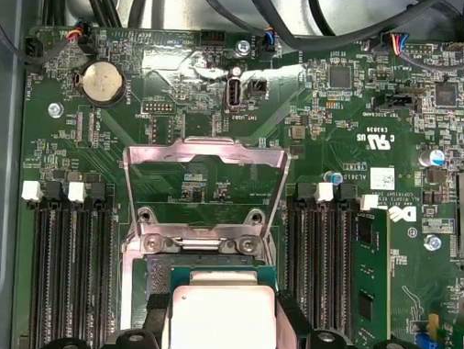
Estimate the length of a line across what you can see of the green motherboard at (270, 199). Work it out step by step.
Real size: about 20.7 cm
Endpoints: (43, 196), (457, 203)
Size in pixels = sqrt((457 - 43)^2 + (203 - 196)^2) = 414 px
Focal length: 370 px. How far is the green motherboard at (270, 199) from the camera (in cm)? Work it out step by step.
Depth = focal length * real size / size in pixels = 370 * 20.7 / 414 = 18.5 cm
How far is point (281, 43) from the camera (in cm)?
19.1
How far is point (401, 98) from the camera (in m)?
0.18
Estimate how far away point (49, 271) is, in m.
0.17
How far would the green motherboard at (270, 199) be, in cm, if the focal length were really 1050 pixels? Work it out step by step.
Depth = focal length * real size / size in pixels = 1050 * 20.7 / 414 = 52.5 cm
